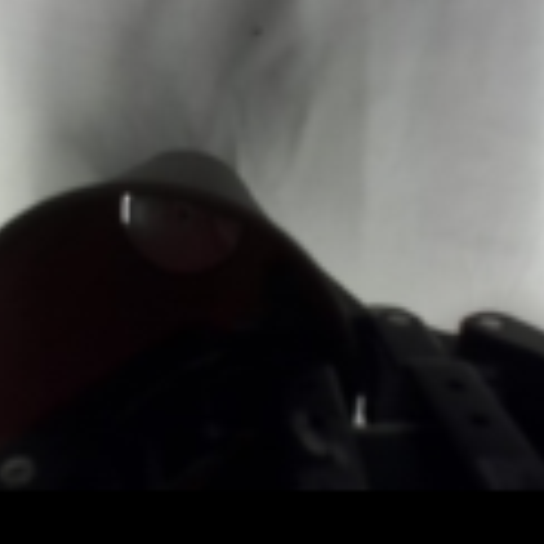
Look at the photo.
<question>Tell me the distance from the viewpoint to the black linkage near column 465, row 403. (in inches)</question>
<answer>about 3.7 in</answer>
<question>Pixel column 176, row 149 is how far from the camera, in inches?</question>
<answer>about 9.9 in</answer>
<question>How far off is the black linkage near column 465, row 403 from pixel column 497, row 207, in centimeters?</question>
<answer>about 21.8 cm</answer>
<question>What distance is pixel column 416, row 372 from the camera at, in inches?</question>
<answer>about 4.0 in</answer>
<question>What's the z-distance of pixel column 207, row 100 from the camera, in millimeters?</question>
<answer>about 246 mm</answer>
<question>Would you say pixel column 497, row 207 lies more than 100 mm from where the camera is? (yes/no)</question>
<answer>yes</answer>
